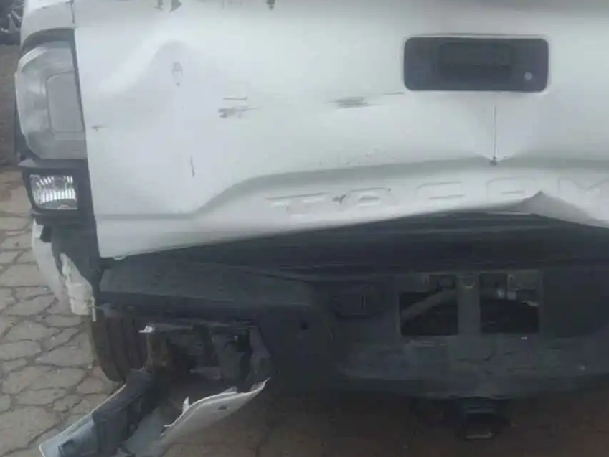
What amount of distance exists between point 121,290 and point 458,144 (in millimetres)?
811

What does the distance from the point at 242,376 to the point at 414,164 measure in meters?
0.65

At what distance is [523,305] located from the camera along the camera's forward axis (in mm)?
2533

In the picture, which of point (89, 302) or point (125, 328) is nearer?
point (89, 302)

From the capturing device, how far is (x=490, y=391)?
2.40 metres

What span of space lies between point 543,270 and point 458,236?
0.73 ft

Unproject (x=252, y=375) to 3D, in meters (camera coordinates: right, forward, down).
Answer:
(-0.12, 2.46, 0.34)

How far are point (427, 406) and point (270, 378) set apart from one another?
745mm

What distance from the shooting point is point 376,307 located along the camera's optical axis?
2.46 metres

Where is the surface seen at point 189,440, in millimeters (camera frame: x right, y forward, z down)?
(-364, 3371, 678)

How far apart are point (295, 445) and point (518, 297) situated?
3.59 ft

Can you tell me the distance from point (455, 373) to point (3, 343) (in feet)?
7.39

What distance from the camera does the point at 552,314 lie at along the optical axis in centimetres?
245

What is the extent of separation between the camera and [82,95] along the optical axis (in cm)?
229

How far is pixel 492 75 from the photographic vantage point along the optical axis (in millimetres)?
2264

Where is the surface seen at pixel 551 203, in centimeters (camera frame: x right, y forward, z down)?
(55, 229, -6)

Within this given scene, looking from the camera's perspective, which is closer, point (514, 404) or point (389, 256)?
point (389, 256)

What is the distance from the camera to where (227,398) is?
7.69ft

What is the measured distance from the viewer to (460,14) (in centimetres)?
222

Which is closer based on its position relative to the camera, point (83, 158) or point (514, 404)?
point (83, 158)

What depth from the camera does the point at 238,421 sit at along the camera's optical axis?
11.3 ft
